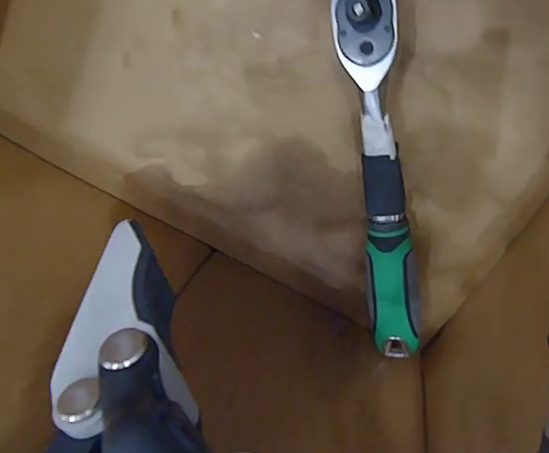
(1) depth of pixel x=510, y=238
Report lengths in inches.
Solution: 9.4 inches
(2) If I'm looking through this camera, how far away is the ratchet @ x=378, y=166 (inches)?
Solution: 8.6 inches
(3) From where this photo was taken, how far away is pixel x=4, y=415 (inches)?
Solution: 7.3 inches
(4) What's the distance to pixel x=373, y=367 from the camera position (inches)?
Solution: 10.4 inches
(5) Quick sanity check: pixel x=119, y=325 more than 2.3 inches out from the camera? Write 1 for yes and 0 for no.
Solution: 1
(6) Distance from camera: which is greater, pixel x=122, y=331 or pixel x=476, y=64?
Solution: pixel x=476, y=64
